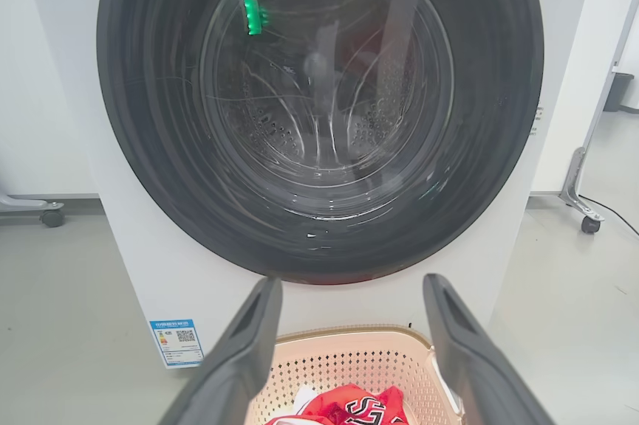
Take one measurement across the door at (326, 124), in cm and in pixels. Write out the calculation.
Real span ~ 46.2 cm
Endpoints: (111, 124), (532, 124)
Apparent span = 532 - 111 = 421 px
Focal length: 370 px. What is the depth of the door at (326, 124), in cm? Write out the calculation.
Distance = focal length * real span / apparent span = 370 * 46.2 / 421 = 40.6 cm
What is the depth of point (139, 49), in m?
0.360
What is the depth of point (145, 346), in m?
0.662
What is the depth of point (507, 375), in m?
0.072
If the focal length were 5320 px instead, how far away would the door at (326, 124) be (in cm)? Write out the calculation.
Distance = focal length * real span / apparent span = 5320 * 46.2 / 421 = 583.8 cm
